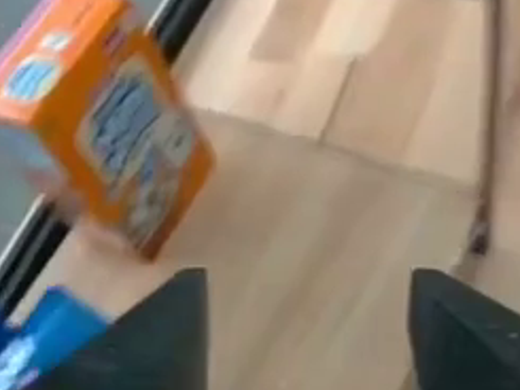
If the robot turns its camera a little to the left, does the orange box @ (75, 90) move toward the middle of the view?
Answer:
Yes
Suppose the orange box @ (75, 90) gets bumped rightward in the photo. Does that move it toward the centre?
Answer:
Yes
